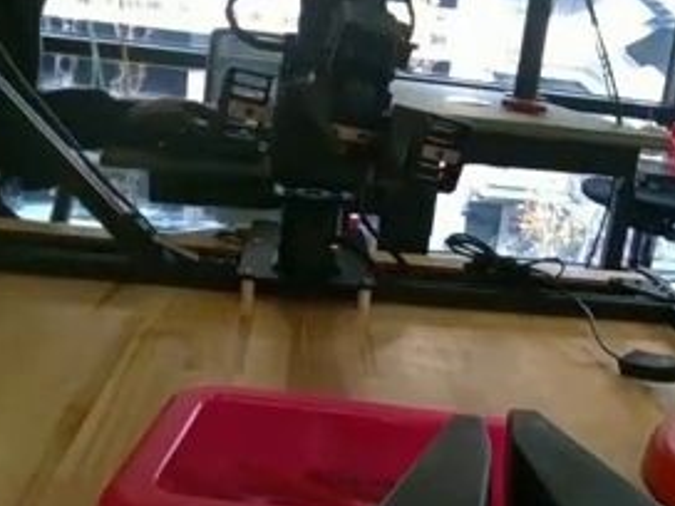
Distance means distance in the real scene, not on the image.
Question: How far off is the spot at pixel <150, 271> from the spot at pixel <418, 271>?
Answer: About 10.2 inches

Question: What's the range from the camera to the spot at pixel <150, 271>?
Answer: About 29.4 inches

Question: Which is the closer of the two, the spot at pixel <162, 422> or the spot at pixel <107, 48>?
Answer: The spot at pixel <162, 422>

Question: Is the spot at pixel <418, 271> further away from the camera than the spot at pixel <559, 479>?
Answer: Yes

